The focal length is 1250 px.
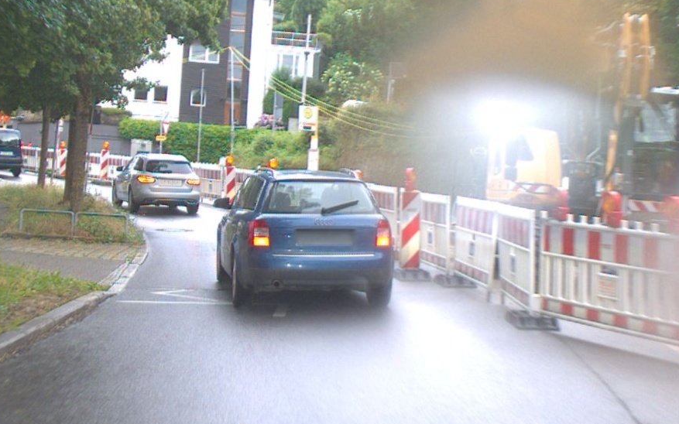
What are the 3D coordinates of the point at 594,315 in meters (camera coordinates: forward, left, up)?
(11.67, -2.38, -0.92)

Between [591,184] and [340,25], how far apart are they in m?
58.2

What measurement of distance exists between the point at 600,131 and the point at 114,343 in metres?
11.1

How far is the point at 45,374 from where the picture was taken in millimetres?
9159

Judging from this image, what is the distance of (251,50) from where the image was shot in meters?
73.4

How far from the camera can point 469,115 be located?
41.9 metres

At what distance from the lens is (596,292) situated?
456 inches

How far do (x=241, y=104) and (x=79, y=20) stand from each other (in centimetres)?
6068

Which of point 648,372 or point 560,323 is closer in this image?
point 648,372

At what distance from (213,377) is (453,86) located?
30.5 meters

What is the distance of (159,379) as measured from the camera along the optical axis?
9.04 meters

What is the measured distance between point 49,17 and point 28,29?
12.2 inches

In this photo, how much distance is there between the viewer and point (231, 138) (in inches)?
2761

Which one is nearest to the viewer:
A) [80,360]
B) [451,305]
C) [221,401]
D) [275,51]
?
[221,401]

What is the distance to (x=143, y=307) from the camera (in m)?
13.3

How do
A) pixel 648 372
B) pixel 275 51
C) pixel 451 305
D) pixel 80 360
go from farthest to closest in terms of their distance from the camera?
pixel 275 51, pixel 451 305, pixel 648 372, pixel 80 360

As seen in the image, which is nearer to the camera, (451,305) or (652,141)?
(451,305)

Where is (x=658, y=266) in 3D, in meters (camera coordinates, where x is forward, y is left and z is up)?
(10.82, -2.78, -0.45)

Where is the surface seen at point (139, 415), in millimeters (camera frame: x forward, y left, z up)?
(7719, 1219, -1179)

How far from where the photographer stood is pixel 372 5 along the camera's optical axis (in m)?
75.8

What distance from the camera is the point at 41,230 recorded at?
21378mm

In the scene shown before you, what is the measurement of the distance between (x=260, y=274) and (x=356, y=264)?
1007mm

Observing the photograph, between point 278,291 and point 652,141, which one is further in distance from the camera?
point 652,141
